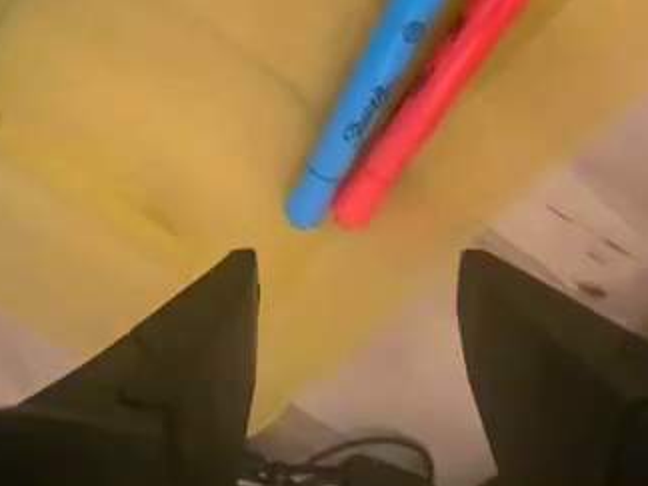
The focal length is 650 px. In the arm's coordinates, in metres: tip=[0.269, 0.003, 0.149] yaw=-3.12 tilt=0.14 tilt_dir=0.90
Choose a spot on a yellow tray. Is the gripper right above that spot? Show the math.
Yellow tray: at (69, 65)
Spot straight below the gripper: (363, 42)
Gap right in the picture ~ -0.119 m
Gap up in the picture ~ -0.015 m
Picture right, in the arm's axes = (cos(yaw), sin(yaw)) = (cos(-3.12), sin(-3.12)) = (-1.000, -0.022)
Picture up, in the arm's axes = (-sin(yaw), cos(yaw)) = (0.022, -1.000)
Move = gap right * picture right + gap up * picture up = -0.119 * (-1.000, -0.022) + (-0.015) * (0.022, -1.000) = (0.119, 0.018) m
Target = tip + move = (0.269, 0.003) + (0.119, 0.018) = (0.388, 0.021) m
Distance to move = sqrt(0.119**2 + 0.018**2) = 0.120 m
Lined up (within 0.02 m)? 0.120 >= 0.02, so no
